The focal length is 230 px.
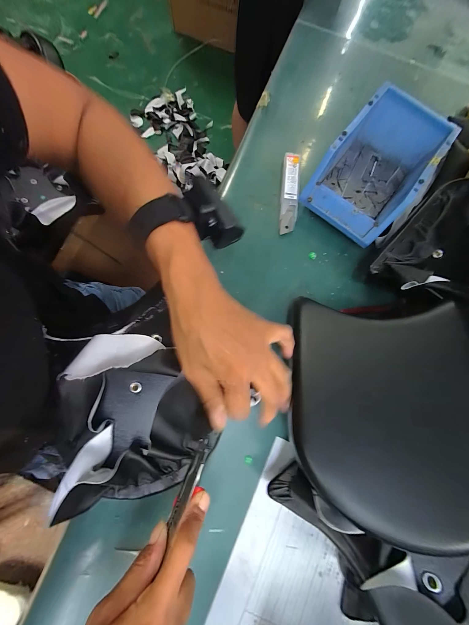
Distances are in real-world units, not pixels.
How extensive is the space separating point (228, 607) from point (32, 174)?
79.1cm

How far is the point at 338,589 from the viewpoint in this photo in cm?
26.1

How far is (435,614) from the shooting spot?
161 mm

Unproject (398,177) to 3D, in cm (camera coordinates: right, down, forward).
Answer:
(25.6, -21.1, 36.0)

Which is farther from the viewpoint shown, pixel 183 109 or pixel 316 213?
pixel 183 109

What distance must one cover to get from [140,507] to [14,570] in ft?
1.262

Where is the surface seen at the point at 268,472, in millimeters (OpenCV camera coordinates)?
(41, 195, 281)

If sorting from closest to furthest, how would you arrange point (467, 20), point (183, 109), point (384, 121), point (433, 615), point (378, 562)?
point (433, 615) → point (378, 562) → point (384, 121) → point (467, 20) → point (183, 109)

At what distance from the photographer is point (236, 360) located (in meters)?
0.180

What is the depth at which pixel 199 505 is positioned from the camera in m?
0.193

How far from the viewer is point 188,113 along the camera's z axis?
1.157 metres

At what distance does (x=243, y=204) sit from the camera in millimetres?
352

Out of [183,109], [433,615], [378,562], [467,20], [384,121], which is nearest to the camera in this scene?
[433,615]

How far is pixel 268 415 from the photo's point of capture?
0.213 m

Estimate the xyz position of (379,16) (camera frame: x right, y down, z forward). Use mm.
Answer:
(285, -585, 457)

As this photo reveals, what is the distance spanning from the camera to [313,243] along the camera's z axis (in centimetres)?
33.9

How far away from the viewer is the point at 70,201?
0.473 m

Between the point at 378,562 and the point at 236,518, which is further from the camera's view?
the point at 236,518

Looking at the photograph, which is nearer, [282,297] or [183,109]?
[282,297]

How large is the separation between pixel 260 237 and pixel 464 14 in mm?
672

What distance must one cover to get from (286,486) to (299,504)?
0.018 meters

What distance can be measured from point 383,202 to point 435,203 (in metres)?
0.068

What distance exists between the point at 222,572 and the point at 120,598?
0.154m
